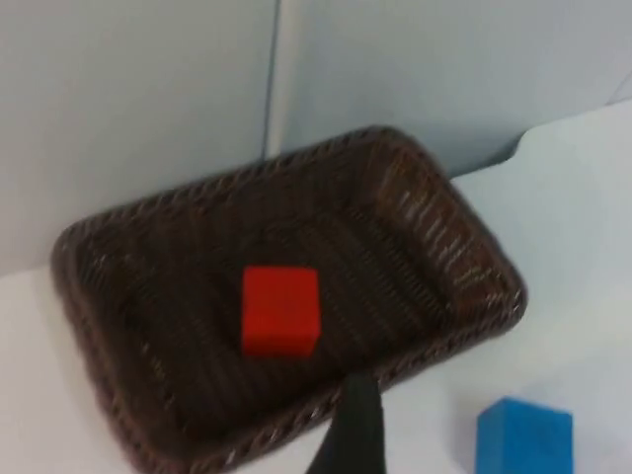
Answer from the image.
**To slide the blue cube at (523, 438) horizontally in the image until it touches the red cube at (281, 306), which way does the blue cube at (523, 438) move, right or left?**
left

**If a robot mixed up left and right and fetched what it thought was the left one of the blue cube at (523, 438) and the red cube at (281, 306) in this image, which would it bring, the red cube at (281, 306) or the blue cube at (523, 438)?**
the blue cube

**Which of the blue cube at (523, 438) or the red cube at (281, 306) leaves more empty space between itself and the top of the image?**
the blue cube

